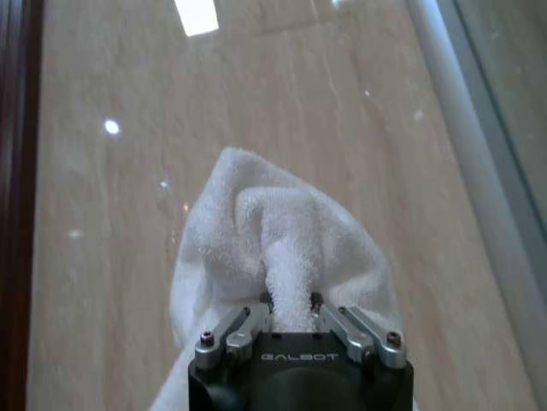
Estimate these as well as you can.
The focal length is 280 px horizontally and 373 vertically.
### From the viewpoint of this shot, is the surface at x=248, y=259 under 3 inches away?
no

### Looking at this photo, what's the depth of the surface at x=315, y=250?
approx. 7.8 inches

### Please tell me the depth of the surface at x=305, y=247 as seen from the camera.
approx. 7.8 inches

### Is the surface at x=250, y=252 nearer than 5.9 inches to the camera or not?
no

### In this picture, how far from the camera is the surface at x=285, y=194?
approx. 8.3 inches

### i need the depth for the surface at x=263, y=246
approx. 7.9 inches

